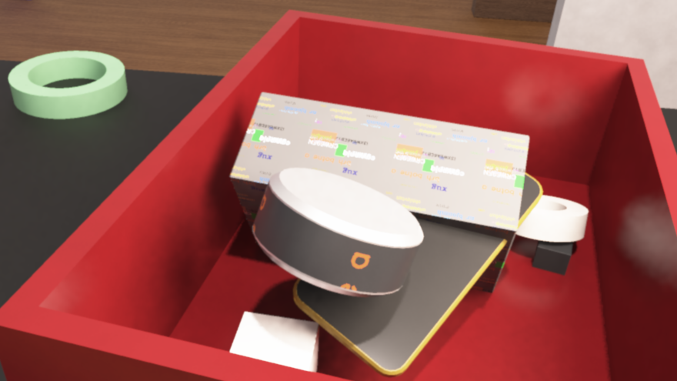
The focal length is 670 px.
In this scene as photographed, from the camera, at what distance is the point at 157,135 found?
0.63 m

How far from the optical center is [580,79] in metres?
0.55

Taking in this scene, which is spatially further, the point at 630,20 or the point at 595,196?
the point at 630,20

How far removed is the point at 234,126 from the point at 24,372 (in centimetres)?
23.0

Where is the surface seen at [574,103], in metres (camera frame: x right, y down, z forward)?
(0.198, -0.073, 0.559)

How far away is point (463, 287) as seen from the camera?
0.38 m

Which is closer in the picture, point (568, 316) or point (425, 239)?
point (425, 239)

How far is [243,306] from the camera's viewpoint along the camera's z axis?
44.6 centimetres

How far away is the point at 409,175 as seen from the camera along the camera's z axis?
0.41 m

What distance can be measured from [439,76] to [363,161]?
0.19 m

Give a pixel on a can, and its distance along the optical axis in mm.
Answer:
(336,232), 305 mm

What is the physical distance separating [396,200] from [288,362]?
0.11 meters

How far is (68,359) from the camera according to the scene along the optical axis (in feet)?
0.87

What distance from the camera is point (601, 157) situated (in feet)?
1.85

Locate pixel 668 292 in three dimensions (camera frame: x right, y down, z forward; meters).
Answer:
(0.168, 0.051, 0.338)

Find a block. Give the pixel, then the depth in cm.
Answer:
(552, 255), 48.5 cm

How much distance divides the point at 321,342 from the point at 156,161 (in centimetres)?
15.4

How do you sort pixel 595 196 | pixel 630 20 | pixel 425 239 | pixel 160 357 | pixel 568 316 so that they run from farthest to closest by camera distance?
pixel 630 20
pixel 595 196
pixel 568 316
pixel 425 239
pixel 160 357

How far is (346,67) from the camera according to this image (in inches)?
23.29
